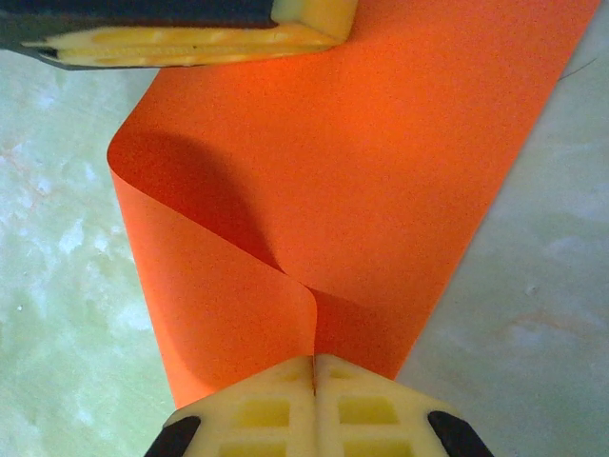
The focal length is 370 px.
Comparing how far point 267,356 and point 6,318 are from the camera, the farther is point 6,318.
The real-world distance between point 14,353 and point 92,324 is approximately 4.6 cm.
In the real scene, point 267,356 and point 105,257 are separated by 6.8 cm, point to point.
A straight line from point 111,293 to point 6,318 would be 5.9 cm long.
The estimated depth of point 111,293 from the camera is 12.3 cm.
